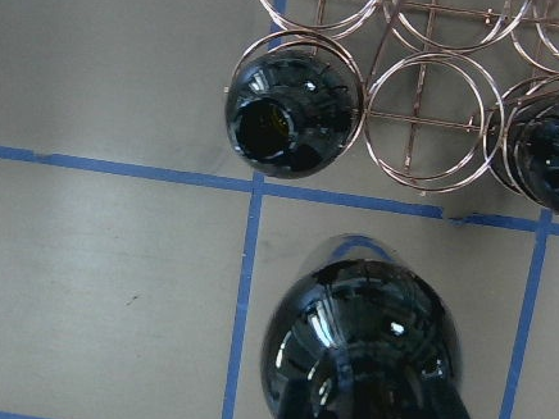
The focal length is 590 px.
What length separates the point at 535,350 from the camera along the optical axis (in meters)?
0.49

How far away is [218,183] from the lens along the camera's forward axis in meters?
0.50

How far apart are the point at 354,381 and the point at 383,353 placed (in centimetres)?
2.4

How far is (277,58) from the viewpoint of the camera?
31.7 centimetres

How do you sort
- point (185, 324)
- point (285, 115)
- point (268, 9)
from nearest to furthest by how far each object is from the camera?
point (285, 115), point (268, 9), point (185, 324)

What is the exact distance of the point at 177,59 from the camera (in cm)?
48.5

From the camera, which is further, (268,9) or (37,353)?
(37,353)

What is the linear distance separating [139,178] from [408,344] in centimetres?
36.1

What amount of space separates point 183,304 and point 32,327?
0.451 feet

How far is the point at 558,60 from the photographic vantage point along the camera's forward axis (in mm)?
446

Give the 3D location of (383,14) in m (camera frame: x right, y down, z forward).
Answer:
(0.082, -0.154, 0.458)

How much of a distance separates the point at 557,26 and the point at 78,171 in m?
0.41

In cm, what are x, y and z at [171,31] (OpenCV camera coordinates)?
(-8.7, -14.4, 48.2)

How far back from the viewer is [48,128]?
50.8 cm

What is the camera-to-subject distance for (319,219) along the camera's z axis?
1.619 feet

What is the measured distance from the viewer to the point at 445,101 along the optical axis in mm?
463

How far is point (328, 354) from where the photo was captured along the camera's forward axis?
0.614 feet

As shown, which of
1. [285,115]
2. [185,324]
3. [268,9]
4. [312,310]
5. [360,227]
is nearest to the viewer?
[312,310]

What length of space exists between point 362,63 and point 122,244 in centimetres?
25.2

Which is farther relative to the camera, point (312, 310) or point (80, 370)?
point (80, 370)

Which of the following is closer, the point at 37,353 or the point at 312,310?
the point at 312,310

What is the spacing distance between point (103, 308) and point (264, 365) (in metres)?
0.35

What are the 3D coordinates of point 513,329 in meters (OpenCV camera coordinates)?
(0.197, 0.102, 0.489)
